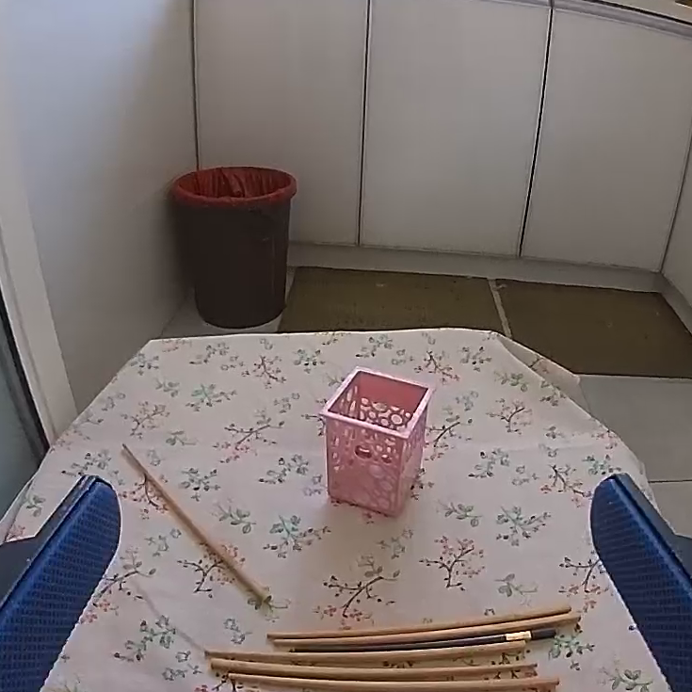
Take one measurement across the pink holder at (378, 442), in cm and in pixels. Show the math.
Real size ≈ 12.4 cm
Opposite edges: (353, 506), (387, 374)
Size in the image = √((387 − 353)² + (506 − 374)²) = 136 px
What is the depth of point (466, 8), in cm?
112.3
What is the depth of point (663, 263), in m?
1.400
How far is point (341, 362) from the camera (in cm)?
69.2
